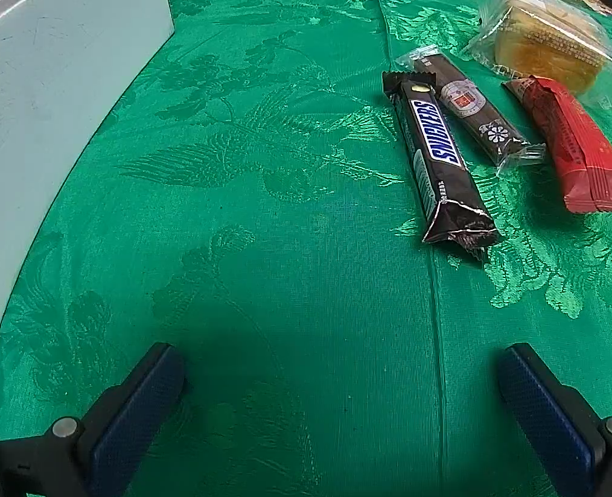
Operator: Taking depth into account, what's the distance between point (256,479) and point (175,266)? Reply in plain English.
Robot: Going straight from point (256,479) to point (175,266) covers 83 mm.
Operator: Order point (202,348) and point (253,452) by distance to the camera: which is closest? Reply in plain English.
Robot: Of point (253,452) and point (202,348), the one nearer the lens is point (253,452).
Operator: depth check: point (256,479) beyond point (175,266)? Write 1 for yes and 0 for no.
Robot: 0
Operator: How far away does point (261,405) sit from the point where this was shot? Reply in plain English.
Robot: The z-distance from the camera to point (261,405) is 107 mm.
Operator: Work out which of point (546,418) and point (369,49) is closer to the camera. Reply in plain English.
Robot: Of point (546,418) and point (369,49), the camera is closer to point (546,418).
